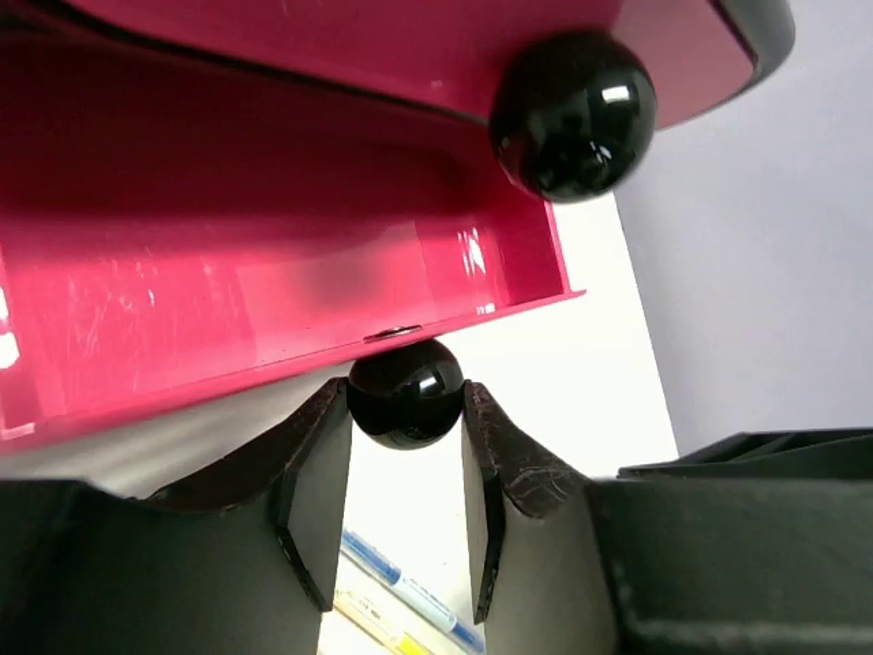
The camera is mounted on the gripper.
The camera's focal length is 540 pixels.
**Question:** the black knob at (574, 112) broader than 17 mm
**Answer:** Yes

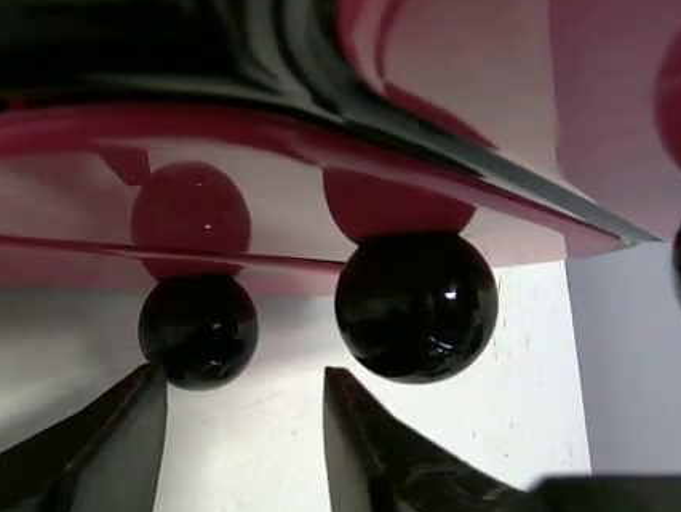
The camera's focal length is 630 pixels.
**Question:** the round black knob at (414, 293) broader than 10 mm
**Answer:** Yes

